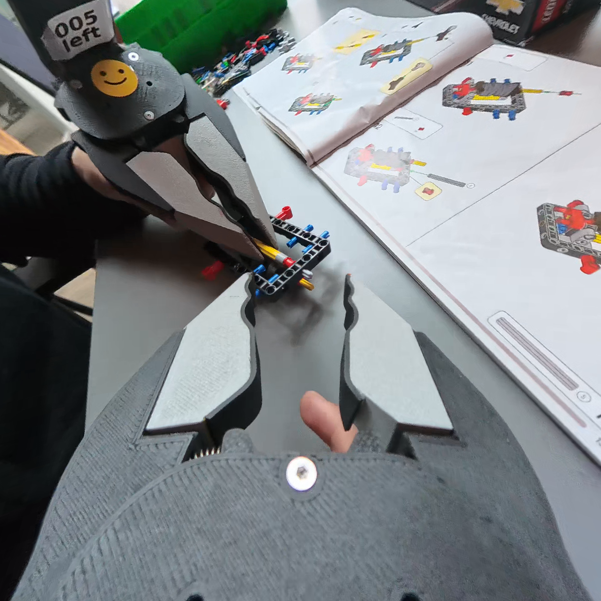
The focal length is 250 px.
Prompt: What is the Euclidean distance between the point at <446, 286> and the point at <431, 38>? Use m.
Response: About 0.252 metres apart.

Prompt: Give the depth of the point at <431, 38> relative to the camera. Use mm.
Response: Maybe 234 millimetres.

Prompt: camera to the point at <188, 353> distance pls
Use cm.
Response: Close to 8.3 centimetres.

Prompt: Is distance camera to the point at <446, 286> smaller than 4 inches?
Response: no

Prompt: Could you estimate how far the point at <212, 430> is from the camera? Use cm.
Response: Its depth is about 6.3 centimetres.

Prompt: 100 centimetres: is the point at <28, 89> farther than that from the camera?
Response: yes

